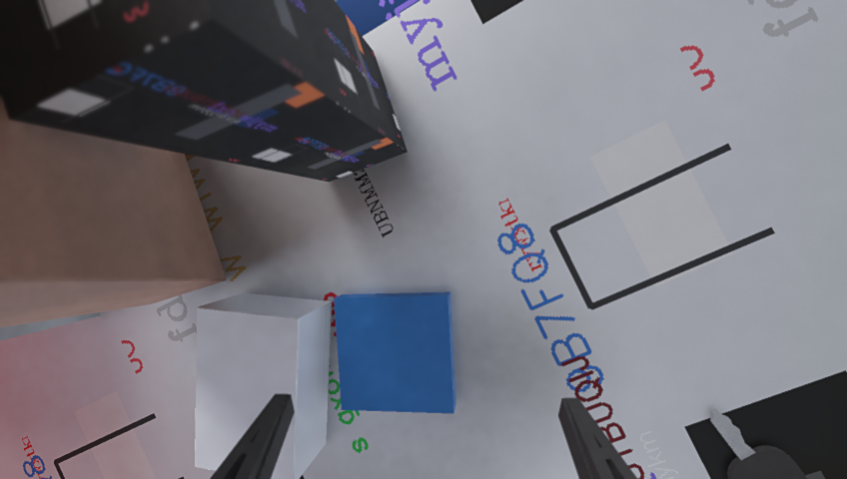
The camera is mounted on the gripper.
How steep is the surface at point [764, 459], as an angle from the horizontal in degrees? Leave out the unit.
0
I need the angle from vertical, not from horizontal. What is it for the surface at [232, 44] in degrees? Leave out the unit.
0
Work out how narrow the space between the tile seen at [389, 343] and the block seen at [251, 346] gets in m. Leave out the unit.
0.005
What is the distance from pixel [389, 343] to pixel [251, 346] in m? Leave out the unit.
0.053
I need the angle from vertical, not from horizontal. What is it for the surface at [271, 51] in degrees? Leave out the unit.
0
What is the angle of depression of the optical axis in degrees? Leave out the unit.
79
